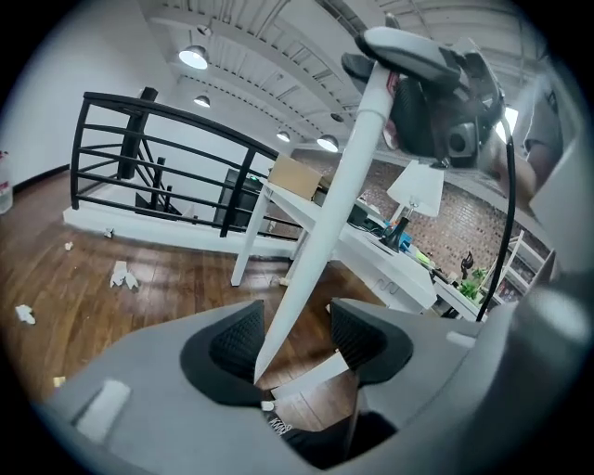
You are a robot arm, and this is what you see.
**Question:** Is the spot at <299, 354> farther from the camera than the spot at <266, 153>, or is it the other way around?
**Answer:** spot at <266, 153>

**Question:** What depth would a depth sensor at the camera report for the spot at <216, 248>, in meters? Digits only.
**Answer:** 1.162

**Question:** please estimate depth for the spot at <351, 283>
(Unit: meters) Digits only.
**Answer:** 1.761

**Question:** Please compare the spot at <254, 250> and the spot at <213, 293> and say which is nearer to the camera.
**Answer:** spot at <213, 293>

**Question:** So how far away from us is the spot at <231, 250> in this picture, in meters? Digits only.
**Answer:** 1.250

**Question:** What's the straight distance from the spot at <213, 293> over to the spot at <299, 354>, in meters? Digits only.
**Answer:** 0.649

